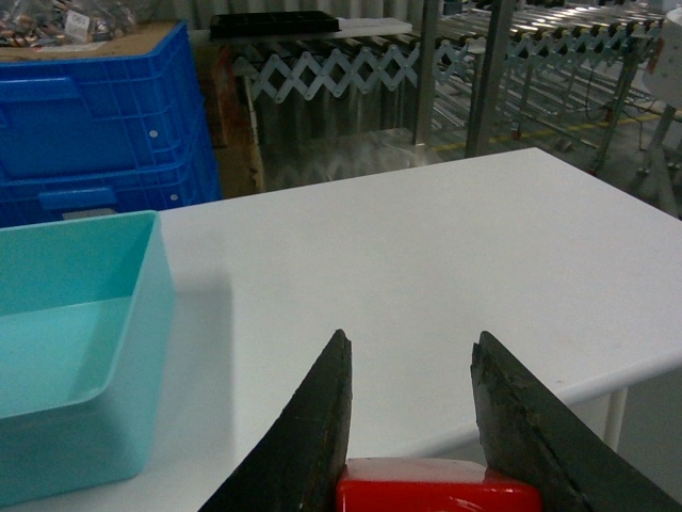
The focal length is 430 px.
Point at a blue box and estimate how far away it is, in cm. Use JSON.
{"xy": [102, 114], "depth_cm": 60.2}
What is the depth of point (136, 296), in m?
0.32
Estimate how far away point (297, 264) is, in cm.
53.5
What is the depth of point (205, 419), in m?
0.35
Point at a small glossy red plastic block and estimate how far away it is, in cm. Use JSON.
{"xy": [373, 484], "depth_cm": 6.4}
